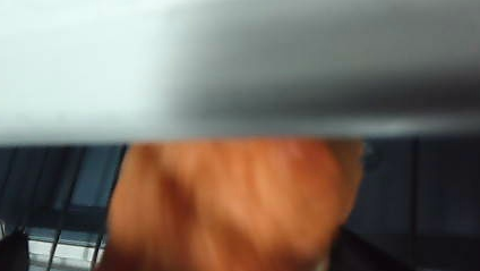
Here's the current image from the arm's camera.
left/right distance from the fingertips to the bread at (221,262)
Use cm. Right by 0.7 cm
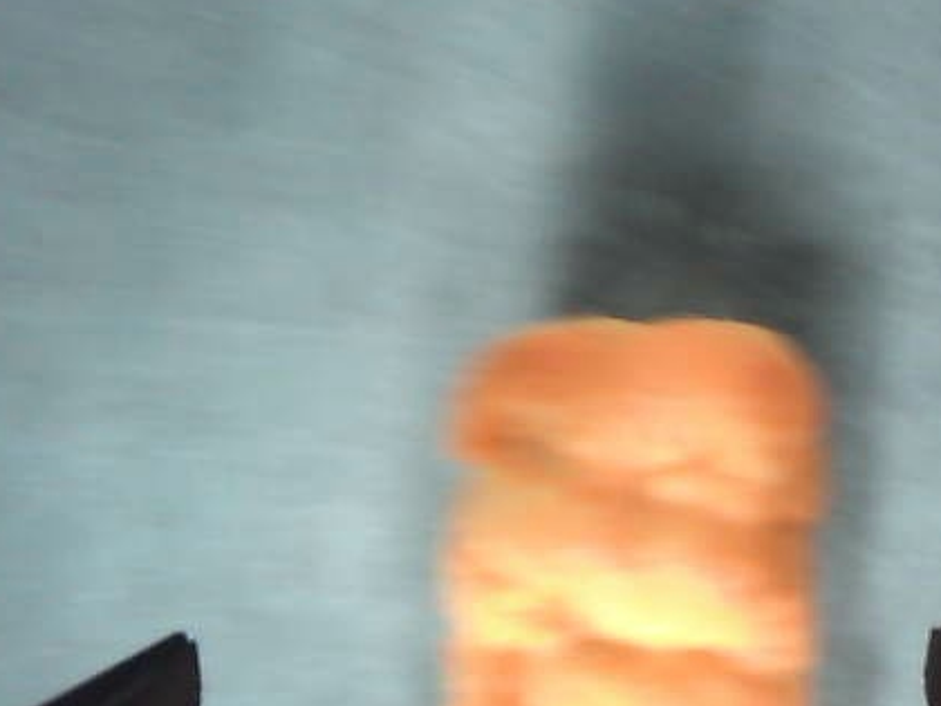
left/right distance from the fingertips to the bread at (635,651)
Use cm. Right by 0.9 cm
